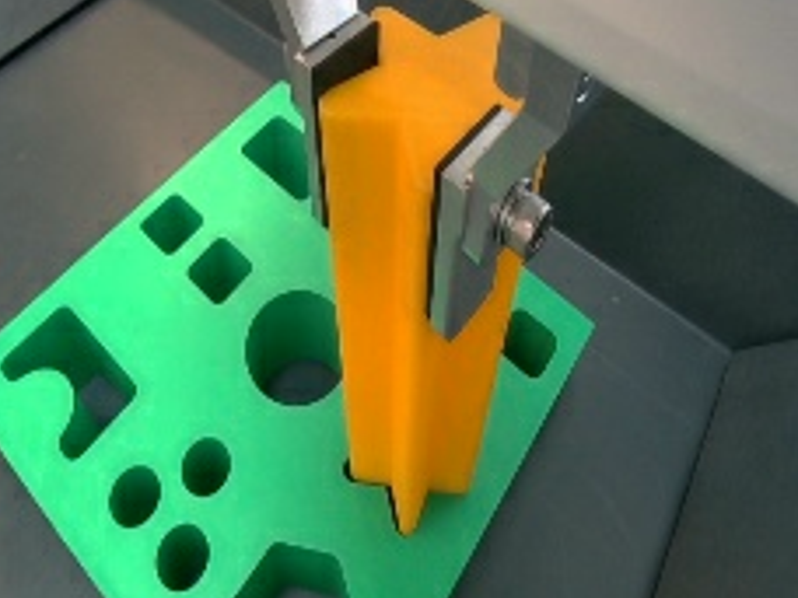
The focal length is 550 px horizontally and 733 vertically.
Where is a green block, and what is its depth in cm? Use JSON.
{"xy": [197, 529], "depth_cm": 24.1}
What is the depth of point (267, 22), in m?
0.463
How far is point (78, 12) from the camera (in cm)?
47.2
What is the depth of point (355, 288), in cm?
16.1
